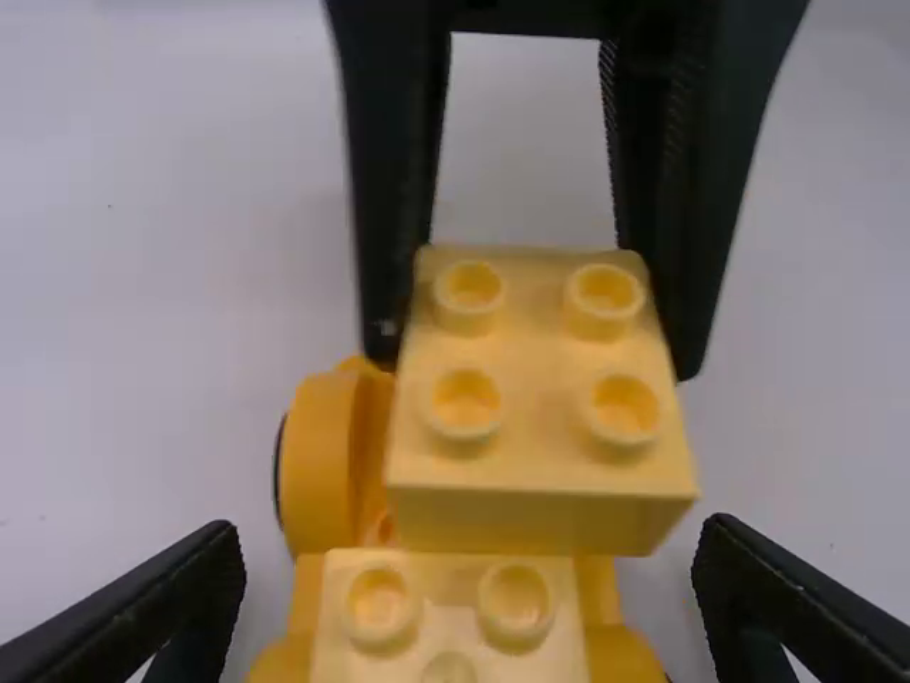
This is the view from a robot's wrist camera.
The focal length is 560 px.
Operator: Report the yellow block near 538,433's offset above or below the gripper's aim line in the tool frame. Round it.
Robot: Up 4 centimetres
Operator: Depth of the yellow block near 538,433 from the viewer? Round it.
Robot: Roughly 6 centimetres
